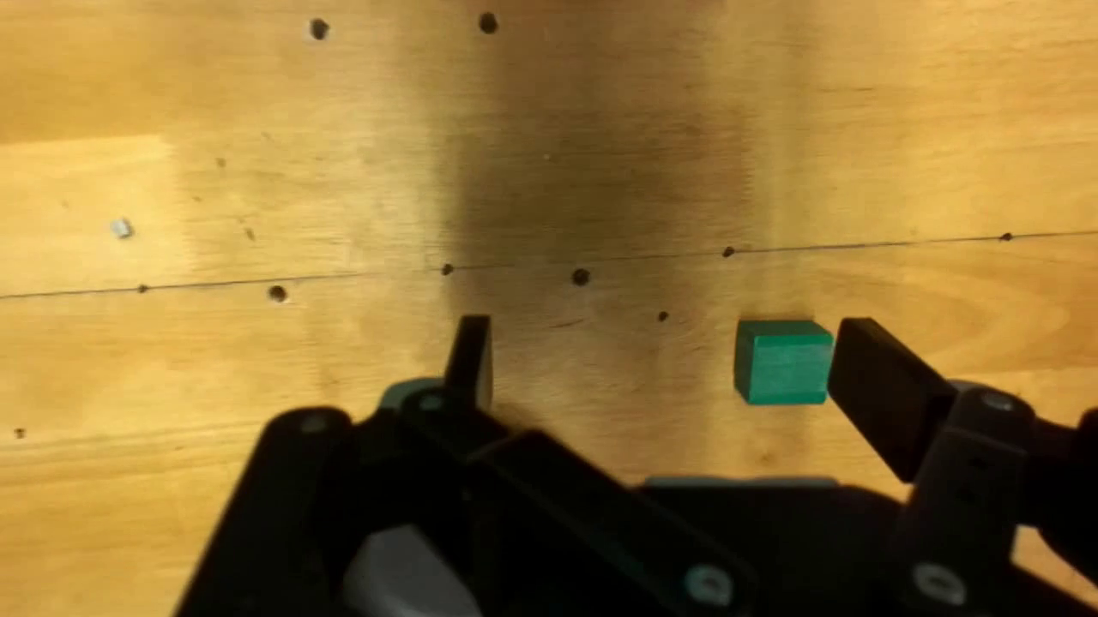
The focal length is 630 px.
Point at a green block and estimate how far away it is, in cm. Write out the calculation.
Pixel: (787, 365)
Opposite edges: (784, 320), (784, 404)
Apparent size = 404 − 320 = 84 px
Actual size ≈ 4.4 cm
Depth = focal length × actual size / apparent size = 630 × 4.4 / 84 = 33.0 cm
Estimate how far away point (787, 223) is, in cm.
32.7
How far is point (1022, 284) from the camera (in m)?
0.333
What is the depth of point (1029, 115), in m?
0.315
